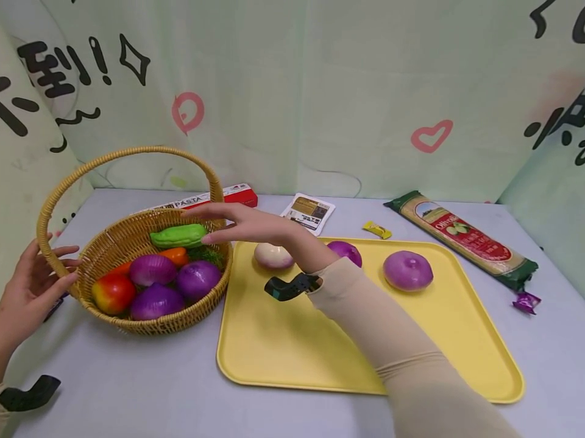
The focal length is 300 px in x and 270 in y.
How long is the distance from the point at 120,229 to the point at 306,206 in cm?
39.8

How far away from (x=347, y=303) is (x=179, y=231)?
33.0cm

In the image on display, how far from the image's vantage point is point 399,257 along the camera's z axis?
0.55 m

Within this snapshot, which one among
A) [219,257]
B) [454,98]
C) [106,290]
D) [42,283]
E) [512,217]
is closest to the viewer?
[42,283]

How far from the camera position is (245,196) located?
0.67 m

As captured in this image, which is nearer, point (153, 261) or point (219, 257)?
point (153, 261)

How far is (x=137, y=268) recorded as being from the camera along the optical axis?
0.44 metres

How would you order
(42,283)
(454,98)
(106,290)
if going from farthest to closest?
(454,98)
(106,290)
(42,283)

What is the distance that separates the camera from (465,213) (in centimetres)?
75.7

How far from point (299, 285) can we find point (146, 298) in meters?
0.22

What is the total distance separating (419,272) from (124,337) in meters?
0.49

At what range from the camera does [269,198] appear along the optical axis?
2.339 ft

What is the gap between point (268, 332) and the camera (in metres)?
0.47

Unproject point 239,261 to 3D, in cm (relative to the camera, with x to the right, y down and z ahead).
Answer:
(-10.2, 9.0, 55.8)

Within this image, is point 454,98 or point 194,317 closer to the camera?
point 194,317

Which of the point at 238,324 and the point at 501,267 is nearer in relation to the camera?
the point at 238,324

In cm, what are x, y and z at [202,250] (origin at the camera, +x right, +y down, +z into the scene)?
(-17.0, 6.6, 54.5)

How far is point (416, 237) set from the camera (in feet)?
2.14

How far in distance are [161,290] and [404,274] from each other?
39.6 centimetres

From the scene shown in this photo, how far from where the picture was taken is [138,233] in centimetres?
55.4

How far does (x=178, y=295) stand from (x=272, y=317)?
0.16m

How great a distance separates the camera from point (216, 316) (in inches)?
18.61

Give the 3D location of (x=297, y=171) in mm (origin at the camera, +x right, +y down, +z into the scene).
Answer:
(10, -121, 677)
